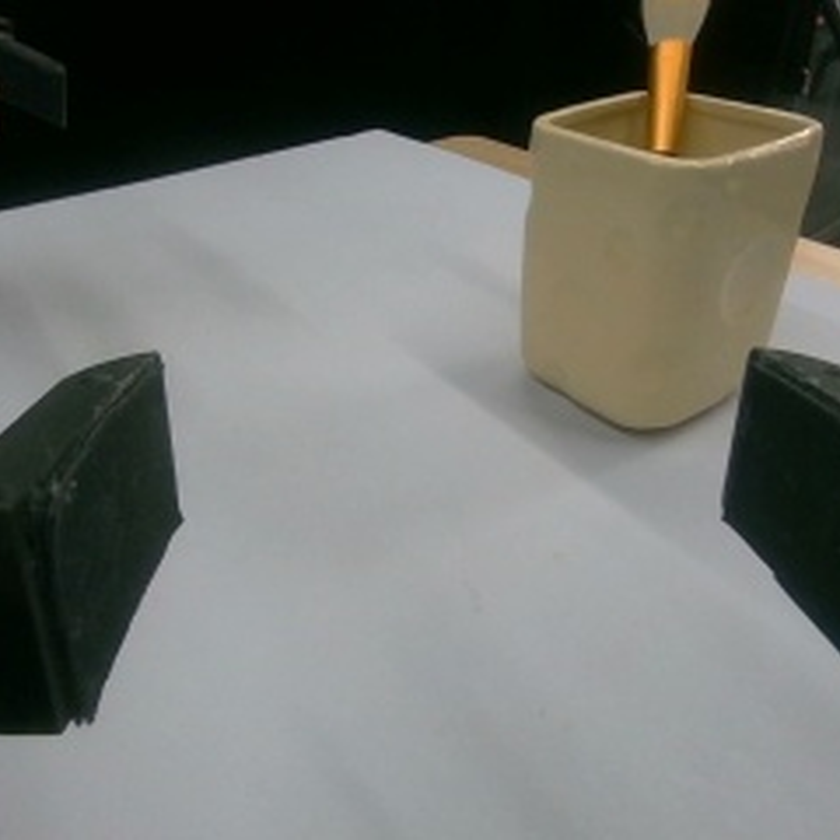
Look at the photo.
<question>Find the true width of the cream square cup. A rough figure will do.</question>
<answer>The cream square cup measures 0.10 meters across.</answer>
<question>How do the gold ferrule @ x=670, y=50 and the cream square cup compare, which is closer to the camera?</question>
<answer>The gold ferrule @ x=670, y=50 and the cream square cup differ in depth, and the closer of them is the cream square cup.</answer>
